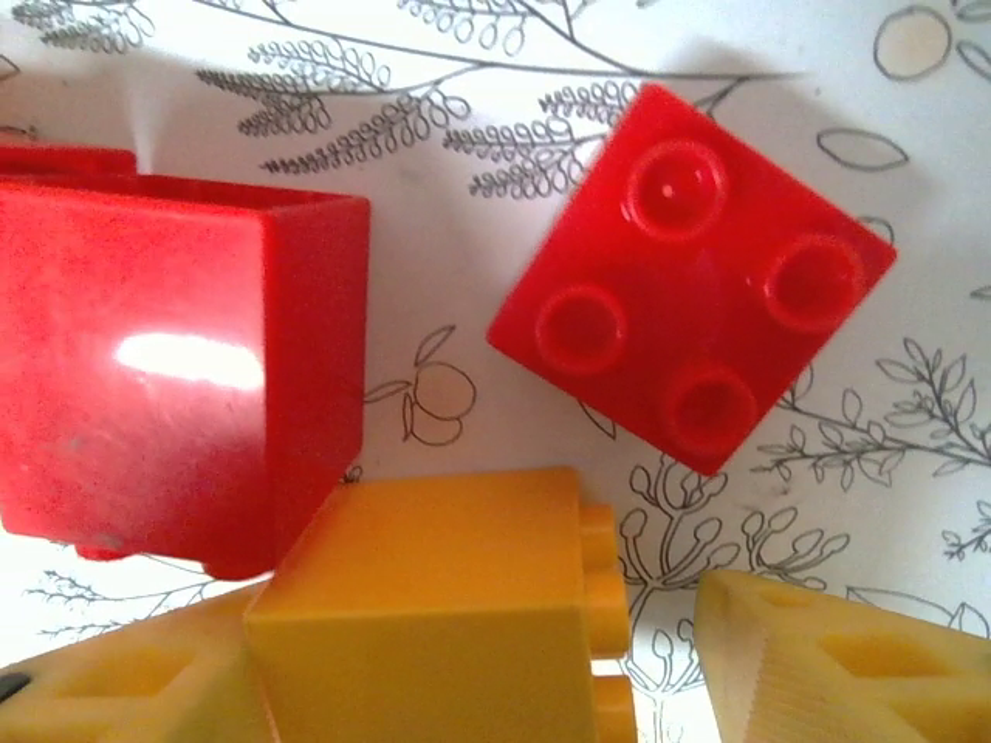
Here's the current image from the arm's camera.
Q1. Pick the red brick located at column 172, row 373 as your reference: is the yellow-orange brick located at column 426, row 612 to the left or to the right in the frame?
A1. Right.

Q2. To reach the red brick located at column 172, row 373, does the gripper need to move down or up in the image?
A2. Up.

Q3. If the robot picked up the yellow-orange brick located at column 426, row 612 and carried it over to the red brick located at column 172, row 373, would it move up or down in the image?
A3. Up.

